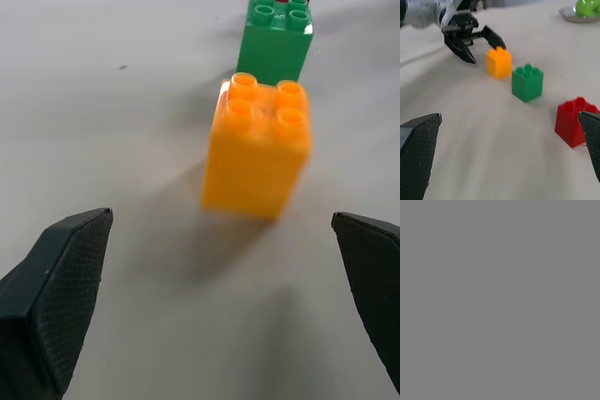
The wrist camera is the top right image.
- How far is the surface at column 493, row 163 from me, looking through this camera, in inches? No need to be exact. Answer in JSON.
- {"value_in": 8}
- The surface at column 531, row 68 is how far from the camera, in inches? No need to be exact. Answer in JSON.
- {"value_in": 11}
- Tell me the distance from the viewpoint to the surface at column 454, row 93. Report lengths in inches. No need to be exact. Answer in JSON.
- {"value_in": 12}
- How far off is the surface at column 490, row 113 from the surface at column 493, row 163, in inches? No need to be exact. Answer in JSON.
- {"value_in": 3}
- what depth is the surface at column 491, row 36 at
Report lengths in inches. No need to be exact. Answer in JSON.
- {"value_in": 16}
- i need the depth for the surface at column 490, row 113
Report lengths in inches. No need to be exact. Answer in JSON.
- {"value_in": 11}
